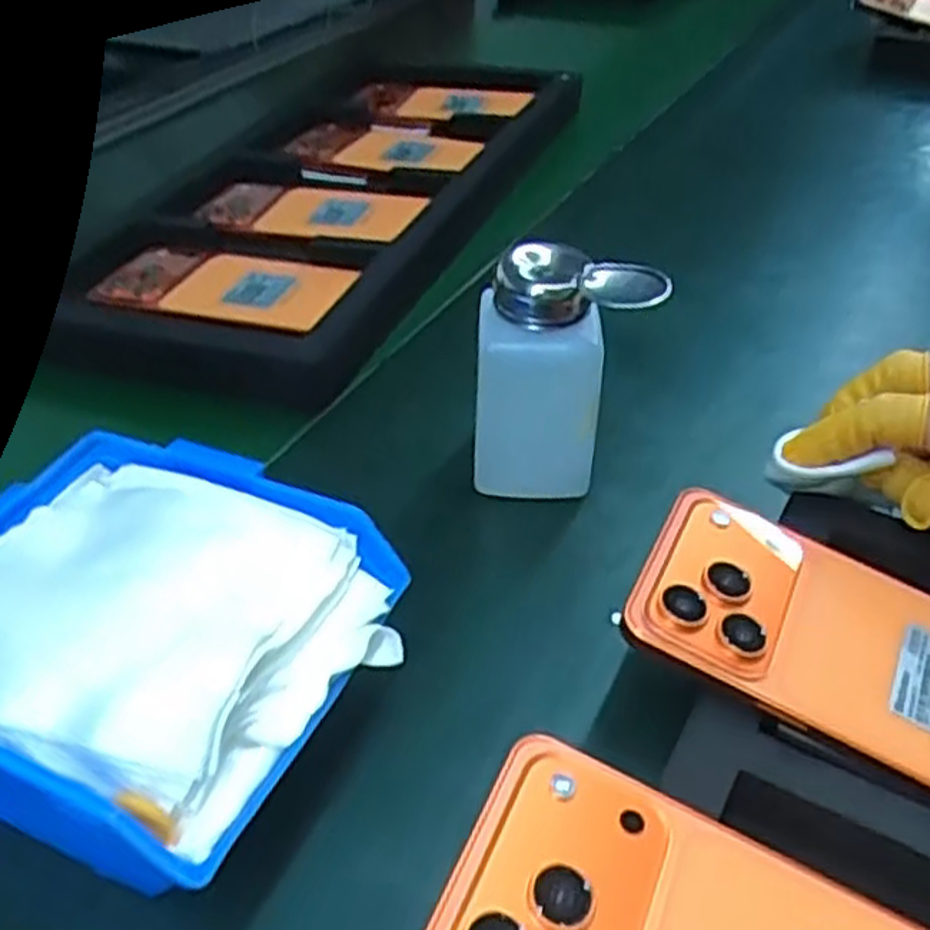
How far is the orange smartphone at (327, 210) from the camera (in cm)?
60.4
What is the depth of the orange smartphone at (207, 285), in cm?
53.9
